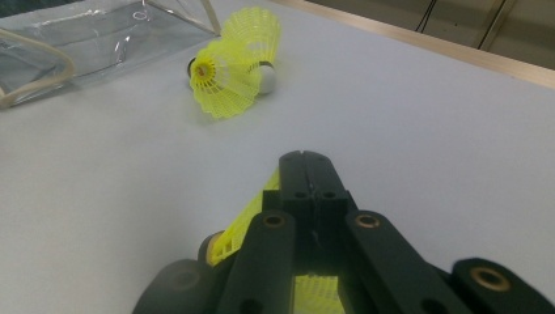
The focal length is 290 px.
What is the depth value of the surface at column 471, row 77 in cm? Return JSON. Answer: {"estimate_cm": 30.4}
Need the farther of the surface at column 369, row 289 and the surface at column 127, row 169 from the camera. Return JSON. Answer: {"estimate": "surface at column 127, row 169"}
How far from the camera would you say the surface at column 58, row 172 is in cm? Return JSON. Answer: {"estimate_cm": 20.5}
The surface at column 212, row 191 — depth in cm? Return JSON. Answer: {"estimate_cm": 19.4}
In terms of depth, which comes first from the camera: the surface at column 325, row 20 or the surface at column 368, row 228? Return JSON. Answer: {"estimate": "surface at column 368, row 228"}
